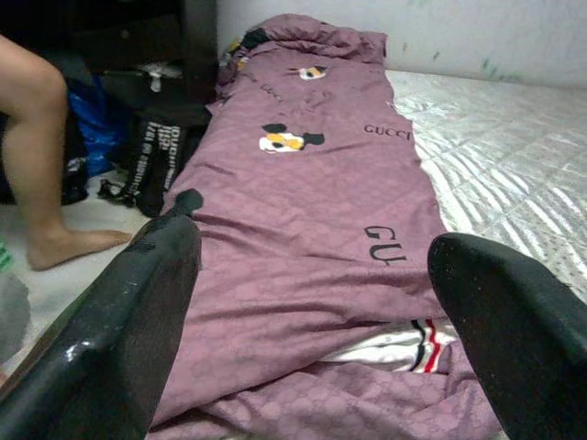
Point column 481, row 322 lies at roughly 0.08 m from the camera.
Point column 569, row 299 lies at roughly 0.06 m from the camera.
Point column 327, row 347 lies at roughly 0.32 m from the camera.
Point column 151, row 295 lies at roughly 0.07 m from the camera.
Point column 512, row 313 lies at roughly 0.07 m from the camera.
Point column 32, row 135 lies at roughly 0.79 m from the camera.
